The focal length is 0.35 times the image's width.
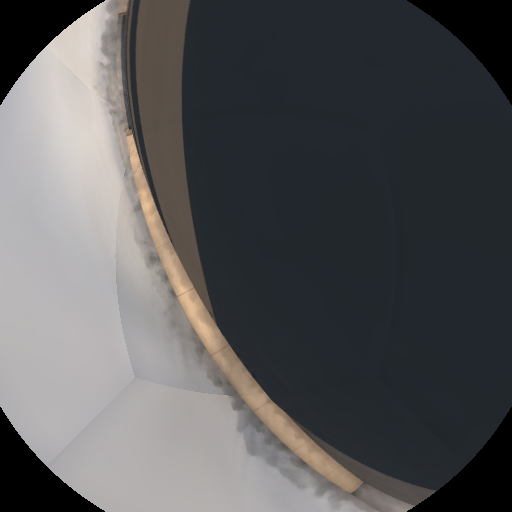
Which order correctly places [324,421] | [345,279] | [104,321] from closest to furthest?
[345,279], [104,321], [324,421]

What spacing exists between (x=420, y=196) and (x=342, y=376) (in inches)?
4.42

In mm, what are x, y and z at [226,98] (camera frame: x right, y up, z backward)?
(-15, 79, -64)

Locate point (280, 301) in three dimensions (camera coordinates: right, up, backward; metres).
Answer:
(0.016, -0.030, -0.116)

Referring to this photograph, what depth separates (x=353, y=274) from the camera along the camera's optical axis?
0.057 metres

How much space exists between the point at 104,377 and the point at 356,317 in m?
0.150

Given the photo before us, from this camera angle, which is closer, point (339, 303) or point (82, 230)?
point (339, 303)

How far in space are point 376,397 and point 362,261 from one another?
0.091 meters

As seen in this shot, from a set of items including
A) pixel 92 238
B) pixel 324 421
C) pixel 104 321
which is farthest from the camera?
pixel 324 421

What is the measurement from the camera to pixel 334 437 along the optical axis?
0.180 meters

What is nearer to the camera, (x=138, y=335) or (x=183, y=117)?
(x=183, y=117)

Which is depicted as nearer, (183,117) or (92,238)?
(183,117)

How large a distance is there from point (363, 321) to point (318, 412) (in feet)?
0.755

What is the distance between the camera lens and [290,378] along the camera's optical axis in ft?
0.640

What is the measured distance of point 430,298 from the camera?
33 millimetres

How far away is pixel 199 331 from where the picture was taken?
1015 millimetres

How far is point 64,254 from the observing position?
0.268 feet

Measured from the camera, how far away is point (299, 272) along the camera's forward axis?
8.4 cm

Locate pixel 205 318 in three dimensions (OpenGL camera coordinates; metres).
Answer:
(-0.323, -0.400, -1.066)

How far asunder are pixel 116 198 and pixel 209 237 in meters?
0.390

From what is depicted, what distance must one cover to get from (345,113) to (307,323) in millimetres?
103

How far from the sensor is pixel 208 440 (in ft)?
0.405

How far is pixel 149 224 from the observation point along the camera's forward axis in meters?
1.370
